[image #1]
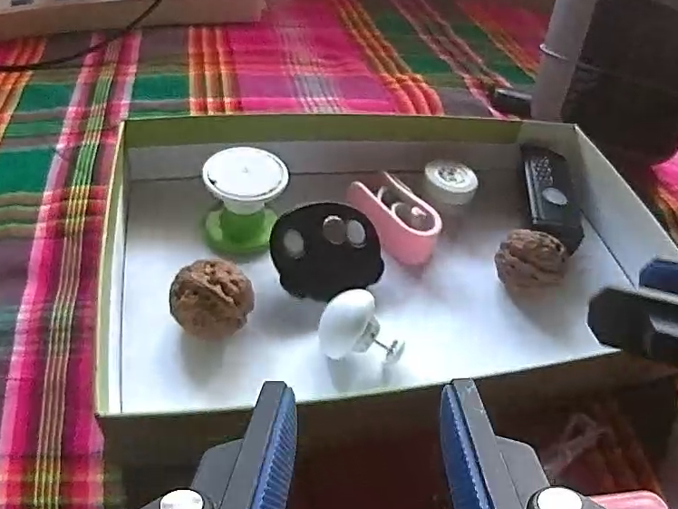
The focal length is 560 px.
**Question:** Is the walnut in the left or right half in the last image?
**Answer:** Left

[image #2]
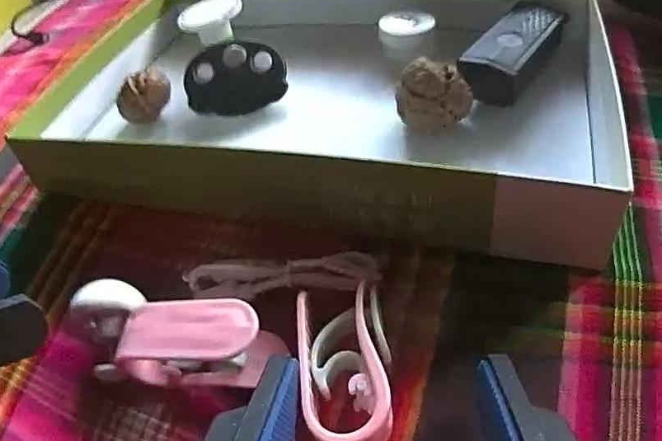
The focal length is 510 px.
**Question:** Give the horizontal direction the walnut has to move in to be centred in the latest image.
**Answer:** Left

